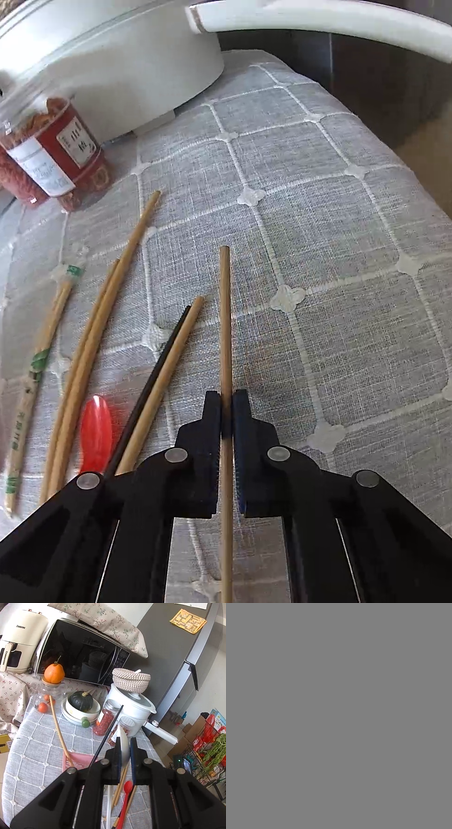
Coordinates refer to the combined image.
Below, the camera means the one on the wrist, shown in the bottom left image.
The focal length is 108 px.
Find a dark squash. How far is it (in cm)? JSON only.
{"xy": [80, 701], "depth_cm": 38.4}
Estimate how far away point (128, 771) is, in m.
0.34
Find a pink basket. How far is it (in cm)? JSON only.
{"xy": [79, 760], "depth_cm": 20.2}
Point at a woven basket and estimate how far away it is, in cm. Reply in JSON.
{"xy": [131, 678], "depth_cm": 40.7}
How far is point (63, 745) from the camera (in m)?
0.17
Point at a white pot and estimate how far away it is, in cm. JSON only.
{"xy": [136, 708], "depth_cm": 41.4}
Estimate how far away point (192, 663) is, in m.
0.50
